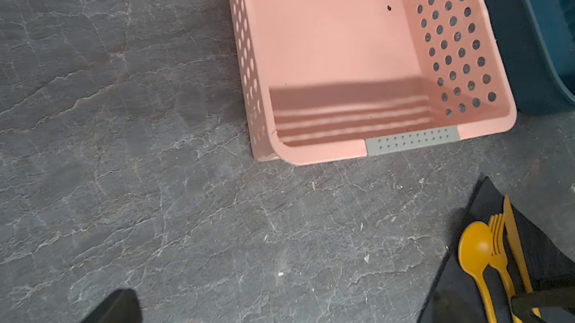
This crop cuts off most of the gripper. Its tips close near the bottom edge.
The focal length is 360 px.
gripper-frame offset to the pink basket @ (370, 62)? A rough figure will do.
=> 9 cm right, 3 cm down, 27 cm forward
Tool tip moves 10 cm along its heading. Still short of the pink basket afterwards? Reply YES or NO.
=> YES
